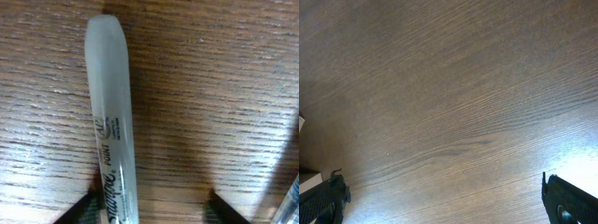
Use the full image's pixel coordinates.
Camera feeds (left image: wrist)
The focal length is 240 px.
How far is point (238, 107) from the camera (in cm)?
7.5
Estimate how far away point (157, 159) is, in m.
0.085
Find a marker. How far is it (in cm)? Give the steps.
Position in the image: (109, 121)
Opposite edges: (95, 136), (132, 133)
Apparent size = sqrt((132 - 95)^2 + (136 - 133)^2) = 37 px
Actual size: about 1.1 cm
Depth = focal length * actual size / apparent size = 240 * 1.1 / 37 = 7.1 cm
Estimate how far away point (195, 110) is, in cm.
7.5
